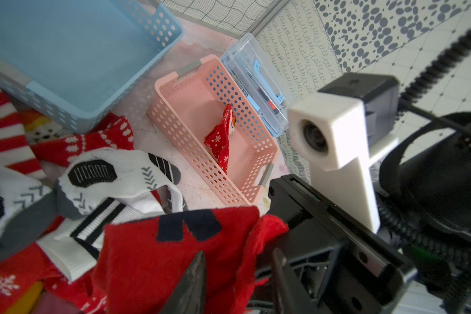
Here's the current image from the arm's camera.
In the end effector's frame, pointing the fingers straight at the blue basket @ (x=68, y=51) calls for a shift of 28.6 centimetres left and 9.5 centimetres up.
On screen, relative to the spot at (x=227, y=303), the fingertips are higher.
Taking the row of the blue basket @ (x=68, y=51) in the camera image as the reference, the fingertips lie below it.
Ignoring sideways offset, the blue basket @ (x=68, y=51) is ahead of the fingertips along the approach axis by 28.8 centimetres.
